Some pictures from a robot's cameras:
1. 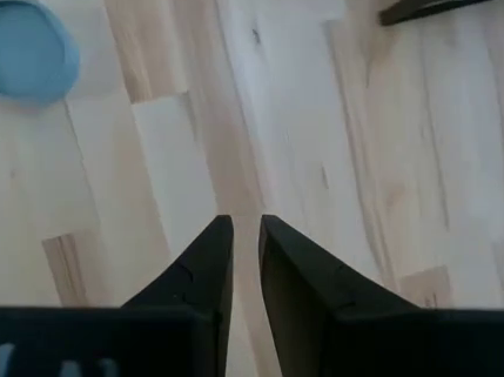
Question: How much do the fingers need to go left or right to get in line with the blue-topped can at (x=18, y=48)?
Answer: Left by 0.136 meters

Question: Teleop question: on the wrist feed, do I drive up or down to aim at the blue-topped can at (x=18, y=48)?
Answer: Up

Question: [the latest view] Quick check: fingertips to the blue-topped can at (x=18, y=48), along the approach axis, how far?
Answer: 0.158 meters

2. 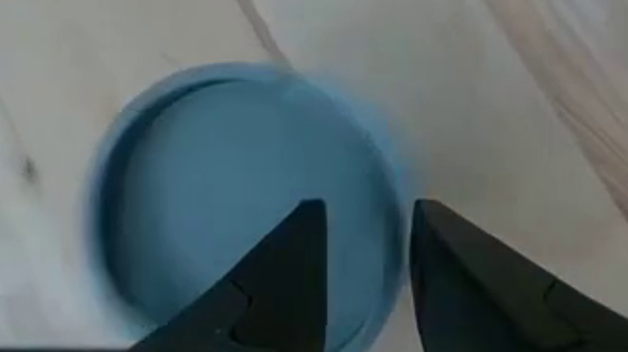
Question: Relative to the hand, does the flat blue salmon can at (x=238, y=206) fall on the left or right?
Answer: Left

